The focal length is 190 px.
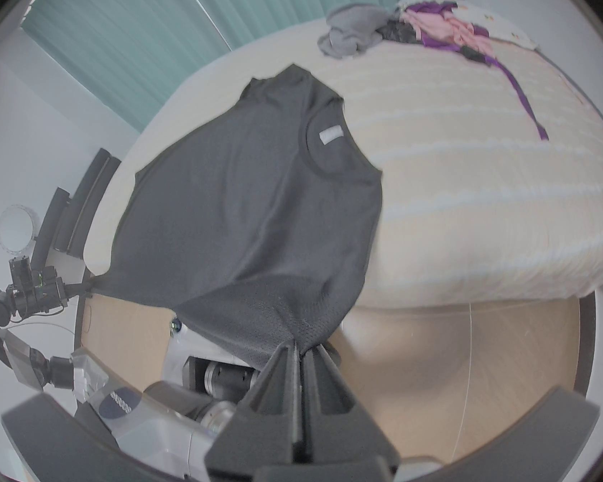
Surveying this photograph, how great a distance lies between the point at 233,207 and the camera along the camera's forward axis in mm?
246

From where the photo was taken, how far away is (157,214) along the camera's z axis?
0.313 metres

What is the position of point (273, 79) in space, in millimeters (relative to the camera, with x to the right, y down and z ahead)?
(-62, -377, 347)

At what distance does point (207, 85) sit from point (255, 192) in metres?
0.758

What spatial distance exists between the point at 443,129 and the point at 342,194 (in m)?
0.174

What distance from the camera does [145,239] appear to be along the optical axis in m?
0.300

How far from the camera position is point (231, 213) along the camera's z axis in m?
0.244

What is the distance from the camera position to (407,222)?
0.171 metres

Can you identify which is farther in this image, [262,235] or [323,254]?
[262,235]

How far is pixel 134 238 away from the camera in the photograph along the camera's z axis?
31.8 centimetres

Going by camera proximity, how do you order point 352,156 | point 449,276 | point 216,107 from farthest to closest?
point 216,107 > point 352,156 > point 449,276

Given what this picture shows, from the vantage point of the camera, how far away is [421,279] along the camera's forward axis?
0.168 meters

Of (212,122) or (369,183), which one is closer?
(369,183)

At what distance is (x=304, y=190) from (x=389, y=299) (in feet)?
0.523

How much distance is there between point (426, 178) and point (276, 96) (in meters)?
0.331

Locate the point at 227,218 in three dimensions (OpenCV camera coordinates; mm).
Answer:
(-102, -32, 245)

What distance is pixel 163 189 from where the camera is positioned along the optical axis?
1.127 ft

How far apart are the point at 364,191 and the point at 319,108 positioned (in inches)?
7.27

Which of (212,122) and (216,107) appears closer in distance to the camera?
(212,122)

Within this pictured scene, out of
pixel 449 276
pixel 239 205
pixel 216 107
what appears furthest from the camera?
pixel 216 107

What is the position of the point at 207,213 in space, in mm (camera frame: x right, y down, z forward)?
(-143, -43, 263)

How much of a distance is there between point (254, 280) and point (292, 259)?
0.157 ft

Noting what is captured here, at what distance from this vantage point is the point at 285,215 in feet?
0.678
